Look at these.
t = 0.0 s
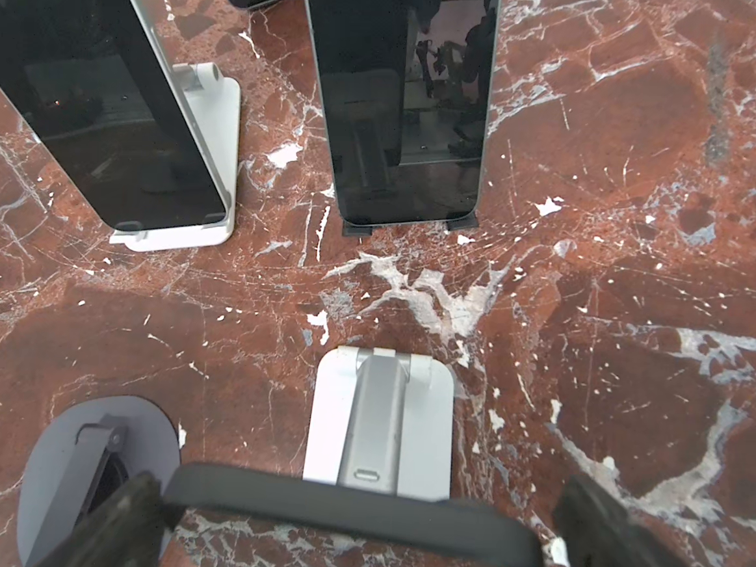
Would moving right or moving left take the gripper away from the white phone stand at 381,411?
left
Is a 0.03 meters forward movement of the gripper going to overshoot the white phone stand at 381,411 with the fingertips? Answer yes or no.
no
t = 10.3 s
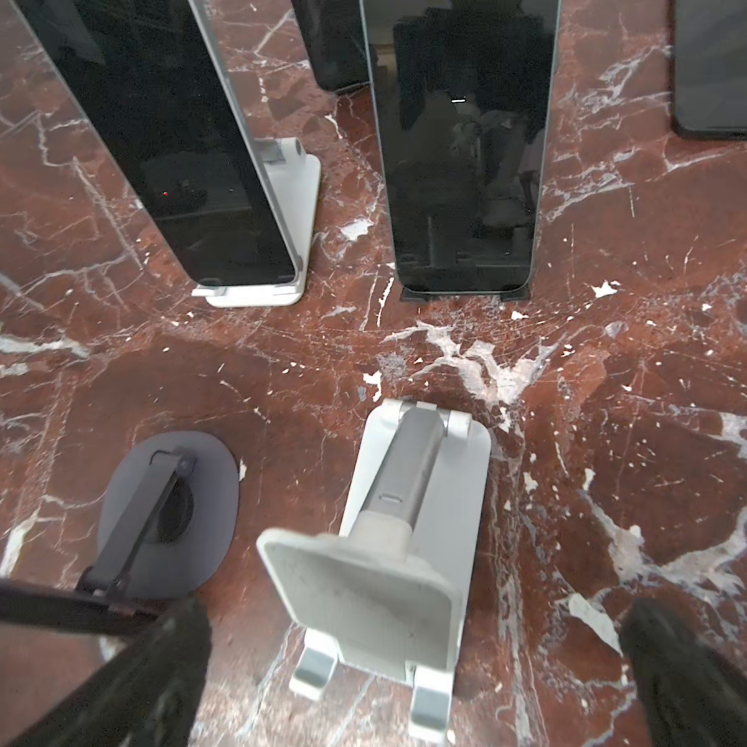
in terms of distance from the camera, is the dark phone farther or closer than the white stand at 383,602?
farther
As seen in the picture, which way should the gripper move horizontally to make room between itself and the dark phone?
left
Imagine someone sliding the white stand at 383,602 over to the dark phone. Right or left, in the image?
right
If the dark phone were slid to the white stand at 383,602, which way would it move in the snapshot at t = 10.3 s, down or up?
down
